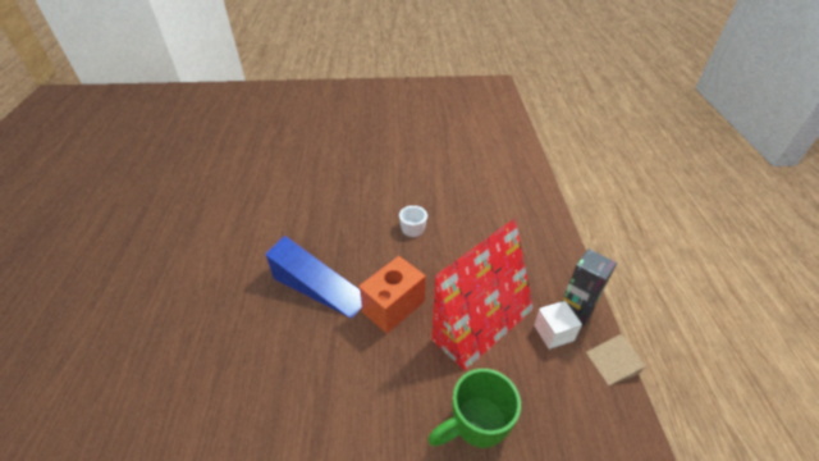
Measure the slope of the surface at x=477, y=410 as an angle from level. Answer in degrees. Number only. 0
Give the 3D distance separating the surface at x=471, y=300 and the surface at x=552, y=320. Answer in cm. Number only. 12
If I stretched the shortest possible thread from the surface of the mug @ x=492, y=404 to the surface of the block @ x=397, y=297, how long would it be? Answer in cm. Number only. 13
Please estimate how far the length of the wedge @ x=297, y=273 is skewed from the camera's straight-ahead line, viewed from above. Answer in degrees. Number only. 60
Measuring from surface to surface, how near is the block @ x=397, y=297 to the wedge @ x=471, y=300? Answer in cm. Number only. 5
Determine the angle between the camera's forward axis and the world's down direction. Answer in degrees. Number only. 45
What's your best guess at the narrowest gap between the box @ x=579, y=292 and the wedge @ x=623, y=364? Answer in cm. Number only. 3
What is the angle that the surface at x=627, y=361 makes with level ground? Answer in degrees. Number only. 24
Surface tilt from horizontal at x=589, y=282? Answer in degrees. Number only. 90
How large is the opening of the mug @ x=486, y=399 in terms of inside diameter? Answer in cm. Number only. 7
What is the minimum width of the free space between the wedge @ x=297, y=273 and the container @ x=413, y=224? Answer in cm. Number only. 14
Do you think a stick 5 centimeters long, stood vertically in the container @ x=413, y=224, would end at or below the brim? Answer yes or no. No
